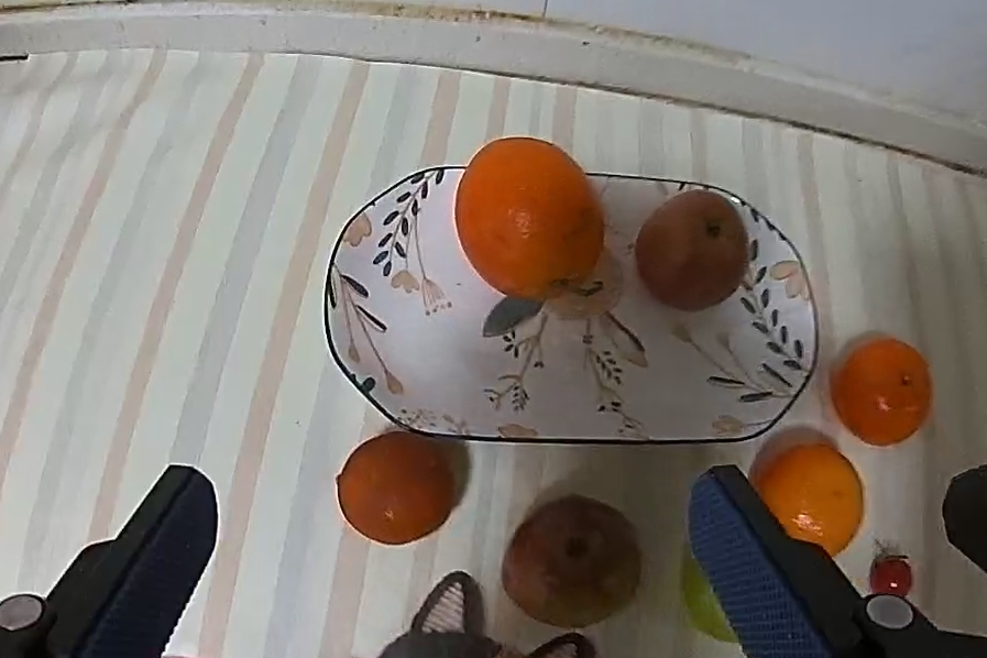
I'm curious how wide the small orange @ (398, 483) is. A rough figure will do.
roughly 0.05m
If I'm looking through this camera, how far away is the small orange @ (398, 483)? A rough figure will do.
roughly 0.29m
